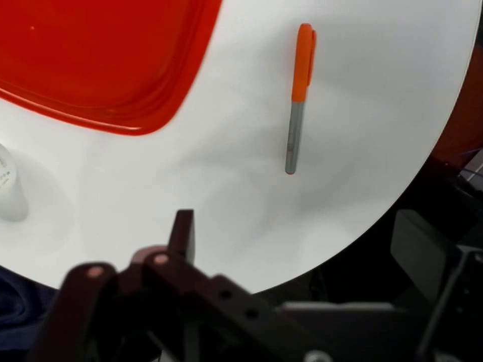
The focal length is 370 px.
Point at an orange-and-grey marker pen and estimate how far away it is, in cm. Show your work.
Location: (300, 95)
Edge pixels: (291, 174), (308, 23)
Apparent size = sqrt((308 - 291)**2 + (174 - 23)**2) = 152 px
True size ~ 14.3 cm
Depth = focal length * true size / apparent size = 370 * 14.3 / 152 = 34.8 cm
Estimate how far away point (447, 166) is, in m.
1.116
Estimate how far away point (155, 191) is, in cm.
40.0
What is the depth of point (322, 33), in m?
0.314
